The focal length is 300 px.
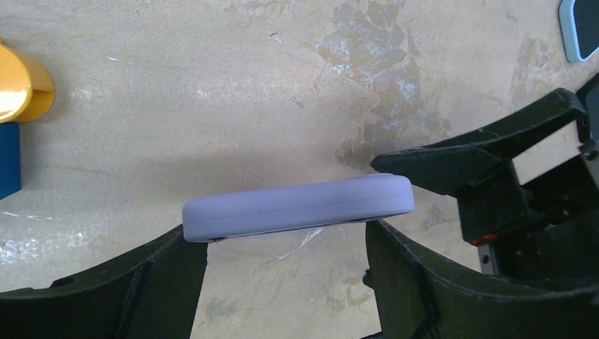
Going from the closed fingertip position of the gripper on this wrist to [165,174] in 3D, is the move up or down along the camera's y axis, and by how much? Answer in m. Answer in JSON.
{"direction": "up", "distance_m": 0.023}

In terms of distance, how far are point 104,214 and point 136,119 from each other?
0.06m

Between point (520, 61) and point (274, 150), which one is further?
point (520, 61)

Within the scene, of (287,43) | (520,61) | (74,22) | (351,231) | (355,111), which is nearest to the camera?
(74,22)

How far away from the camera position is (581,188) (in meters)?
0.16

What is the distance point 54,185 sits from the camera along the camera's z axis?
0.18 m

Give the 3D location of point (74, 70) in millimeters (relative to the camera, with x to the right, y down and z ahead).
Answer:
(-131, -58, 170)

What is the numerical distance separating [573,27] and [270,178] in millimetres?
360

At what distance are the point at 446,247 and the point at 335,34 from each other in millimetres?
241

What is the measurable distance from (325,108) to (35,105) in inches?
6.97

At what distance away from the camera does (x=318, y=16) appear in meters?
0.22

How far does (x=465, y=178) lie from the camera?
0.703 ft

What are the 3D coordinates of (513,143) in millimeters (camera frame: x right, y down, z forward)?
(129, -18, 185)

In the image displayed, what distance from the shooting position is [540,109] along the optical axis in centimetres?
17.7

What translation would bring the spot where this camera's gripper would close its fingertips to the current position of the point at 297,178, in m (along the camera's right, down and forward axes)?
(0.002, -0.020, 0.089)

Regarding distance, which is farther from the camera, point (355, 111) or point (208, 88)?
point (355, 111)

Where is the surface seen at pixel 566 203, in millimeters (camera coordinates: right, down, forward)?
(147, 17, 167)

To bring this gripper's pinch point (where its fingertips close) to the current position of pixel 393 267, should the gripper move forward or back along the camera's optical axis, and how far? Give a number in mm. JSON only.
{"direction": "back", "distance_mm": 46}

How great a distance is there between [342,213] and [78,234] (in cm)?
17.5

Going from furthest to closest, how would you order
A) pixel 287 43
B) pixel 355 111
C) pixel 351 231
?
pixel 351 231 > pixel 355 111 > pixel 287 43

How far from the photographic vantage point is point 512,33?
0.30 metres

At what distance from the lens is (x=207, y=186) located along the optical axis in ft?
0.69

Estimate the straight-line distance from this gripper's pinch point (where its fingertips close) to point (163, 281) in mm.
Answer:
65

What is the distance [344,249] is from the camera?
26.8 centimetres

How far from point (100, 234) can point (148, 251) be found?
0.12 meters

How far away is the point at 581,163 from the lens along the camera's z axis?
16.4cm
